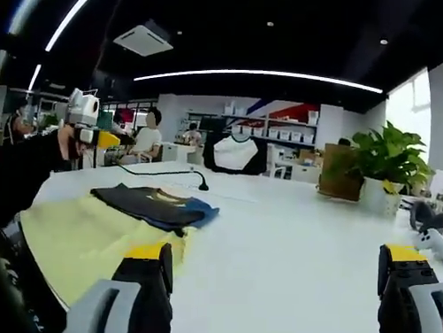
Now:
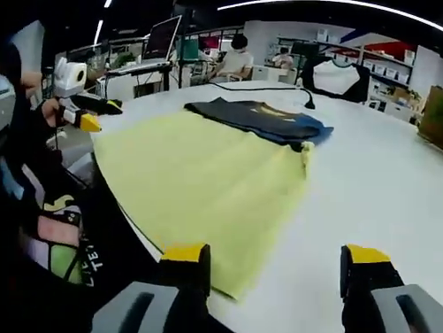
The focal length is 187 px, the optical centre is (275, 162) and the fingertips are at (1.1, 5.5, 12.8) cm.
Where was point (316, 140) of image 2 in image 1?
[199, 224]
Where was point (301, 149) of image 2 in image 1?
[182, 234]
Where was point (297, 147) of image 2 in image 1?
[180, 233]
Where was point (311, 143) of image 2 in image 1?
[192, 228]
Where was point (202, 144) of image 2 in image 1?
[101, 232]
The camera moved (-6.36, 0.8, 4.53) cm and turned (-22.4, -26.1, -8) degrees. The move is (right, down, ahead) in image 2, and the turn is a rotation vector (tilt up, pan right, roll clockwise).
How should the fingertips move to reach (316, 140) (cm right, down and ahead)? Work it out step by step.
Match in image 1: (199, 224)
Lens distortion: too large to triangulate
Depth ≈ 34.4 cm
Right of the camera = (x - centre x) * depth / focal length = (316 - 275) * 34.4 / 187 = 7.5 cm
Down from the camera = (y - centre y) * depth / focal length = (140 - 162) * 34.4 / 187 = -4.0 cm
From the fingertips = (right, down, depth) - fingertips = (7.5, -4.0, 34.4) - (1.1, 5.5, 12.8) = (6.4, -9.5, 21.6) cm
Between the fingers? no
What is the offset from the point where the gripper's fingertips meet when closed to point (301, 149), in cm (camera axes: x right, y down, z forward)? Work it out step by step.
Match in image 1: (182, 234)
Lens distortion: too large to triangulate
Depth ≈ 29.8 cm
Right of the camera = (x - centre x) * depth / focal length = (301 - 275) * 29.8 / 187 = 4.1 cm
Down from the camera = (y - centre y) * depth / focal length = (149 - 162) * 29.8 / 187 = -2.1 cm
From the fingertips = (right, down, depth) - fingertips = (4.1, -2.1, 29.8) - (1.1, 5.5, 12.8) = (3.0, -7.6, 17.0) cm
Between the fingers? no
